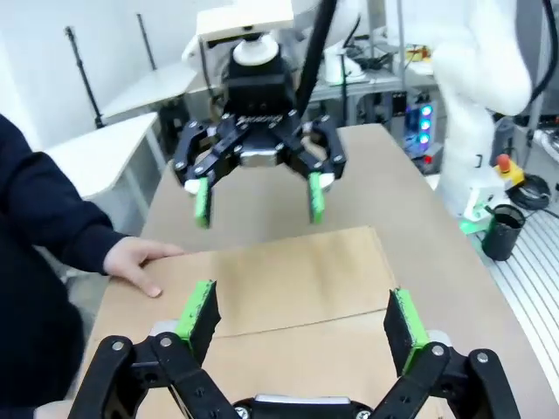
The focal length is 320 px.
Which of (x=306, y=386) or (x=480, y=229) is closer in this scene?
(x=306, y=386)

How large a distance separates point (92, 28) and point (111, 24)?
0.925ft

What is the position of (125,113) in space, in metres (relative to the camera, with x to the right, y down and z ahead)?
(-0.841, -0.550, 1.524)

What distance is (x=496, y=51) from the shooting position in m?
0.41

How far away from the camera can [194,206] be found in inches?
25.77

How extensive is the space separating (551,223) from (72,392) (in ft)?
3.67

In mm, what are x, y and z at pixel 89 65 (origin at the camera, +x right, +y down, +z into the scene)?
(-1387, -1086, 1835)

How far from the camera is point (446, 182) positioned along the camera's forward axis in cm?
66.1

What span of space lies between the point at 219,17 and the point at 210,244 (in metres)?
0.40

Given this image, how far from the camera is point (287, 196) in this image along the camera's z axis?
62.4cm

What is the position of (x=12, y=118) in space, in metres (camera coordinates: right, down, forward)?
(-1.320, -0.474, 1.109)

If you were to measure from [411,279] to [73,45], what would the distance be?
1734 millimetres

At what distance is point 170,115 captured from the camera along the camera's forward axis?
2.60m

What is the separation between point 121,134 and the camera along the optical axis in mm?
1118

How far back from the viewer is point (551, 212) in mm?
625

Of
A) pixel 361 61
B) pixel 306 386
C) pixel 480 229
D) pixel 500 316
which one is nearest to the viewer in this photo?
pixel 306 386

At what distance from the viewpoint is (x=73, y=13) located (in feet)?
5.12

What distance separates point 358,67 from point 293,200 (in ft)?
3.90

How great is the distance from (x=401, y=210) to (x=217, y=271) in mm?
348

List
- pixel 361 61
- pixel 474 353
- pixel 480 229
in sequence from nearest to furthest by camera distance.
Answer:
pixel 474 353
pixel 480 229
pixel 361 61

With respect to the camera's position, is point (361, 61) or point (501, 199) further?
point (361, 61)

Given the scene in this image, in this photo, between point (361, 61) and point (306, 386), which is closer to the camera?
point (306, 386)

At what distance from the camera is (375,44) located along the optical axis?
6.070 feet
